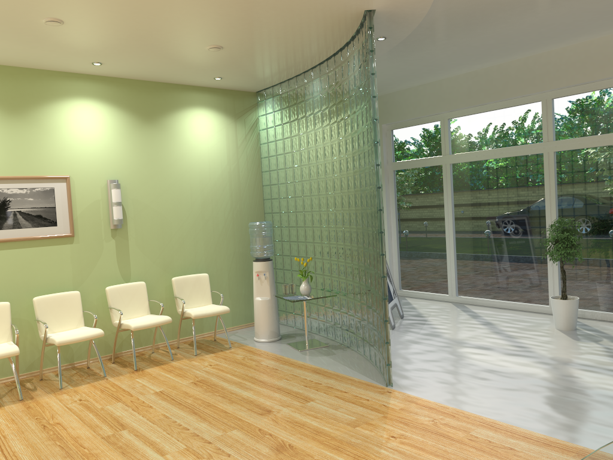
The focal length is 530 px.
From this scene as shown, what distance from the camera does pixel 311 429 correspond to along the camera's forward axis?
3985 mm

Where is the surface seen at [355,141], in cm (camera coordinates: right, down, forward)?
(51, -92, 556)

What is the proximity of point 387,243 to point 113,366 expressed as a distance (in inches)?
200

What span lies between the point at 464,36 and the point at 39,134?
4.90 metres

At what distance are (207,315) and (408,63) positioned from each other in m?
4.22

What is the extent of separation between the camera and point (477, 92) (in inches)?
305

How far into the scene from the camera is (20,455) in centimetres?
384

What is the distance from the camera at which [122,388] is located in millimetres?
5204

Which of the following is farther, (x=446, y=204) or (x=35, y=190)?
(x=446, y=204)

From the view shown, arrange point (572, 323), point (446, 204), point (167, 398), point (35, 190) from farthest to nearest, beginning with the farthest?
point (446, 204) → point (572, 323) → point (35, 190) → point (167, 398)

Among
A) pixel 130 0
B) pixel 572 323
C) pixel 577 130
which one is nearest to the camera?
pixel 130 0

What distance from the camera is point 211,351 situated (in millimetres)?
6385

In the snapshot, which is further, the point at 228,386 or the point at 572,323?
the point at 572,323

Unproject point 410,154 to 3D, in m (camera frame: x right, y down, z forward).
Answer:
(1.75, -1.28, 8.95)

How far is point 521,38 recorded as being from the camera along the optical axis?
6.29 m

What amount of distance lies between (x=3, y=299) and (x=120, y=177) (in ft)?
6.05

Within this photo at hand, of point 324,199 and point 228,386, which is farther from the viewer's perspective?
point 324,199

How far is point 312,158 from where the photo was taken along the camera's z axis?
667 centimetres

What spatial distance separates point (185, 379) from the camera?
17.6 ft

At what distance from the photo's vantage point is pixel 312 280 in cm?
688

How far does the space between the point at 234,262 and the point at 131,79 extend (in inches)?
107

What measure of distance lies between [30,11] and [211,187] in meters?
3.31

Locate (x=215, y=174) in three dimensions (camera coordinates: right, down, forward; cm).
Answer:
(-124, -76, 724)
